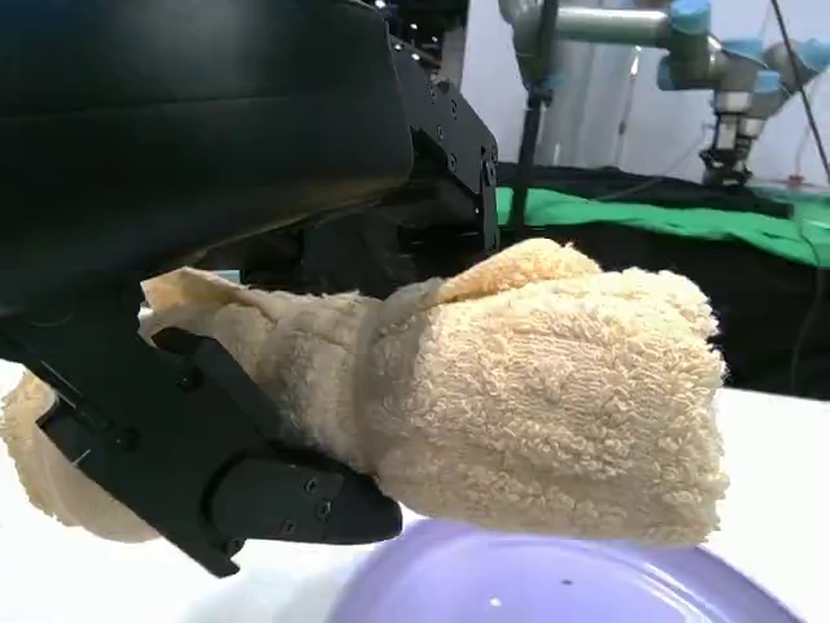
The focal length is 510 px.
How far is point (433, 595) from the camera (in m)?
0.230
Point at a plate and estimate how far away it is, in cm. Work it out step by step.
Location: (571, 592)
Opposite edges: (354, 571), (739, 571)
Apparent size = 739 − 354 = 385 px
Physical size ≈ 17.5 cm
Depth = focal length × physical size ÷ apparent size = 510 × 17.5 ÷ 385 = 23.2 cm
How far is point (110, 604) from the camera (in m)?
0.227
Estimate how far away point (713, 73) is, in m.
0.974
